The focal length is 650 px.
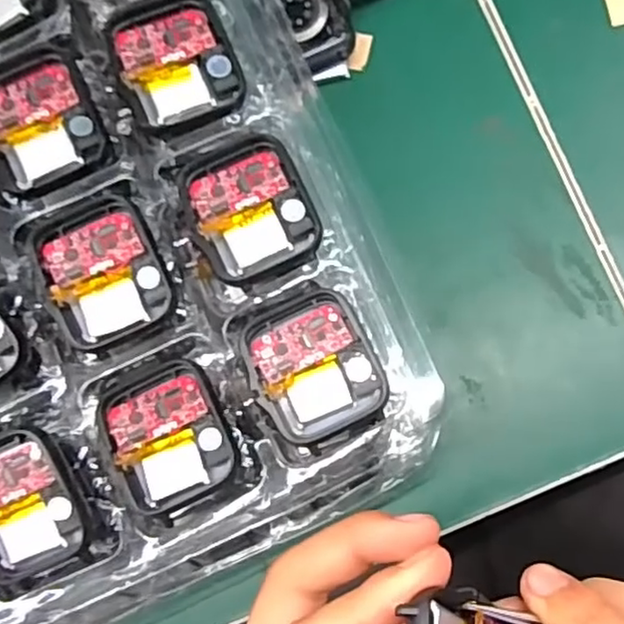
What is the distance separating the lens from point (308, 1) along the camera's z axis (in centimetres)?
28.7

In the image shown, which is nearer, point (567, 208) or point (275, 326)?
point (275, 326)

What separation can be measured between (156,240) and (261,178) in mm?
39

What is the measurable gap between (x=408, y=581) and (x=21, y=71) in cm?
20.7

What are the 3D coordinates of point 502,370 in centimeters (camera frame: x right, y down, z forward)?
(7.7, 2.4, 25.1)

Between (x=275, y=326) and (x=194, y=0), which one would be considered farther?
(x=194, y=0)

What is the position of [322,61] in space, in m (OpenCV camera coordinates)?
(0.008, -0.094, 0.281)

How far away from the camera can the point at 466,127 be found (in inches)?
10.88

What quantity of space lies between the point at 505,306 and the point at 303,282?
0.090 metres

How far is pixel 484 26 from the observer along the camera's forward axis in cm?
28.3

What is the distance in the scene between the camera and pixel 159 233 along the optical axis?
225 mm

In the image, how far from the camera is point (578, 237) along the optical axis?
0.834ft

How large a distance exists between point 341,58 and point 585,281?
0.131 meters

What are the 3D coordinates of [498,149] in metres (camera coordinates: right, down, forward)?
(0.078, -0.064, 0.271)

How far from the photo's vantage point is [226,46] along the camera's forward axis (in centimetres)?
24.0

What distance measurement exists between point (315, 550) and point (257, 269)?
0.091 meters

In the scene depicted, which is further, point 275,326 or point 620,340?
point 620,340

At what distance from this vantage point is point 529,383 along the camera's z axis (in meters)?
0.246

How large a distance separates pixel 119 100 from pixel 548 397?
0.595 feet

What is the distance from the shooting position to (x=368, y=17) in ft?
0.966

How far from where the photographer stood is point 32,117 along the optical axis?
245 millimetres
